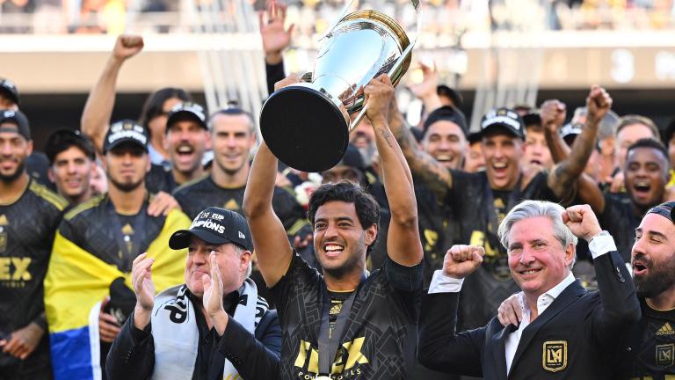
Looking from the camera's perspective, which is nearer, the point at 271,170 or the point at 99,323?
the point at 271,170

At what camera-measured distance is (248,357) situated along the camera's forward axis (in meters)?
9.45

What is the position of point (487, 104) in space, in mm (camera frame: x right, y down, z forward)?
(2140, -1224, 36031)

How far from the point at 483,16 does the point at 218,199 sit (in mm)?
24950

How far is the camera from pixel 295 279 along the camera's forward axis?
9.70m

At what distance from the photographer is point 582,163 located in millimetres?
12898

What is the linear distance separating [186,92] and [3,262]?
3.81 meters

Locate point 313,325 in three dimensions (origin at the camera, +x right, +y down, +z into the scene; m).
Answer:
(-0.09, 0.50, 9.35)

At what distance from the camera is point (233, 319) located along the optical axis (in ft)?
31.0

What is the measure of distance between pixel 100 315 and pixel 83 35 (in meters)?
28.2

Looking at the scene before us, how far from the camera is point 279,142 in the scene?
28.2 feet

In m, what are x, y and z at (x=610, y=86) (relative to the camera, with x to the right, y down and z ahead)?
(4.40, -1.67, 40.69)

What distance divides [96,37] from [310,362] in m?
31.5

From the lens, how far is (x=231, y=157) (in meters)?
14.0

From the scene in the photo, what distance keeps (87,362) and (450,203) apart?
7.09 ft

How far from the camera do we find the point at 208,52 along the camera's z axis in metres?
36.3

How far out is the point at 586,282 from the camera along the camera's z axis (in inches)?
498

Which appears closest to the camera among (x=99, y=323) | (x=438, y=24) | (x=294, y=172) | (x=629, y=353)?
(x=629, y=353)

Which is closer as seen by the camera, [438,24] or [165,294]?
[165,294]

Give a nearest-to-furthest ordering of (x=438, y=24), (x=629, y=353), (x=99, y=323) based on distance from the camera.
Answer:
(x=629, y=353) → (x=99, y=323) → (x=438, y=24)

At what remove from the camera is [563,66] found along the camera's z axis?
40.2 metres

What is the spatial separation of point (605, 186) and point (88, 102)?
3278mm

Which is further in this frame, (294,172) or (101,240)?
(294,172)
